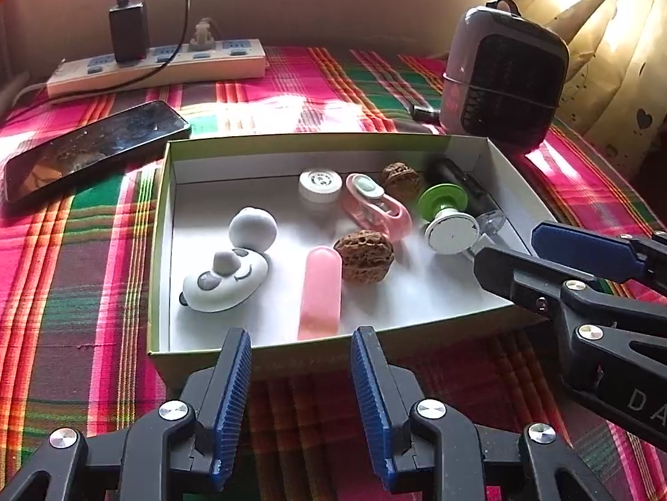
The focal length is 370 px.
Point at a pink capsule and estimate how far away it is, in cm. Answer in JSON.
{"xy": [319, 293], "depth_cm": 16.7}
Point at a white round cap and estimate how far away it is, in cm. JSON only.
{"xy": [319, 186], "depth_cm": 22.6}
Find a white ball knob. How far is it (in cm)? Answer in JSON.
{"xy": [251, 225], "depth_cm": 19.5}
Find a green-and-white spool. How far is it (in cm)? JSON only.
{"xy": [449, 219], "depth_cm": 20.4}
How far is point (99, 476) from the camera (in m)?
0.061
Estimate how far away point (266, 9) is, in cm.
47.3
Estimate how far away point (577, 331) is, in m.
0.071
